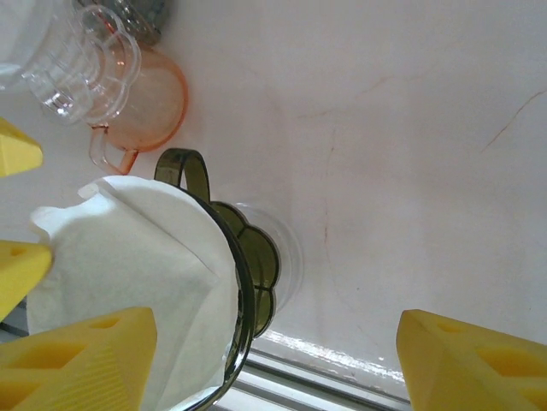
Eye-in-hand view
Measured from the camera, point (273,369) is 302 mm away.
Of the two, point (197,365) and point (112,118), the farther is point (112,118).
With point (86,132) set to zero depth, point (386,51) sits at -65 mm.
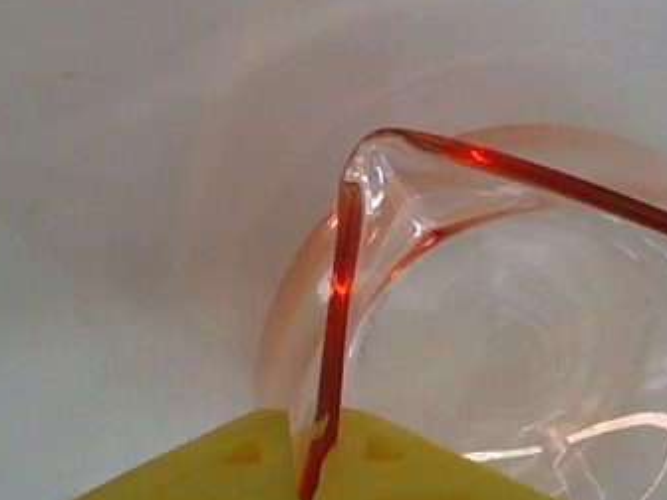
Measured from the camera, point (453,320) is 171 mm away.
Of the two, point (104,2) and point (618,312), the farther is point (618,312).
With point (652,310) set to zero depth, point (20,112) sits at -29 mm.
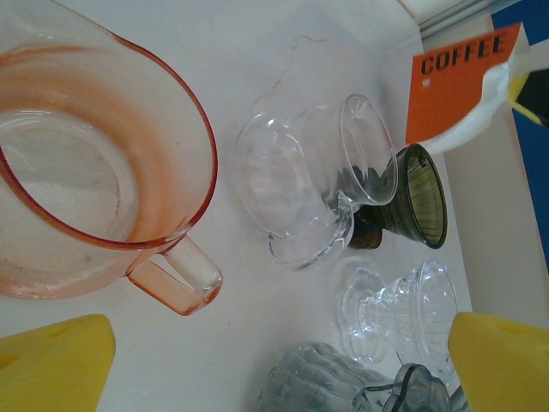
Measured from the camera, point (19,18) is 103 mm away.
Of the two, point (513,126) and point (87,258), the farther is point (513,126).
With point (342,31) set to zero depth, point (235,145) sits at -183 mm.
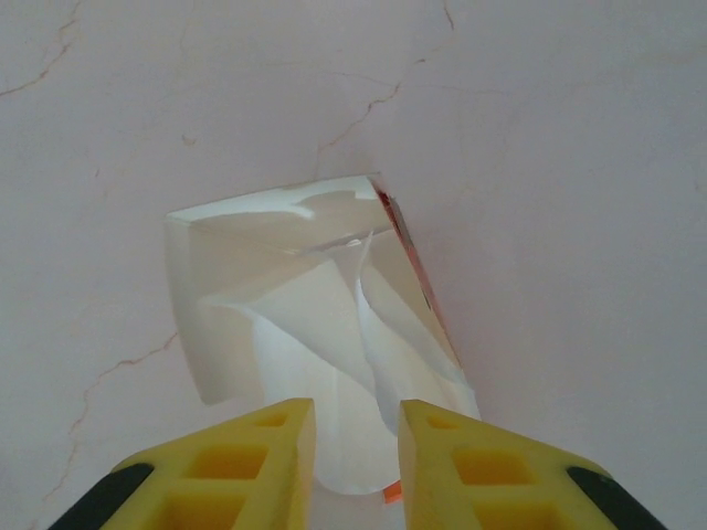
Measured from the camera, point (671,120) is 226 mm away.
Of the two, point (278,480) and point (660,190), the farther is point (660,190).
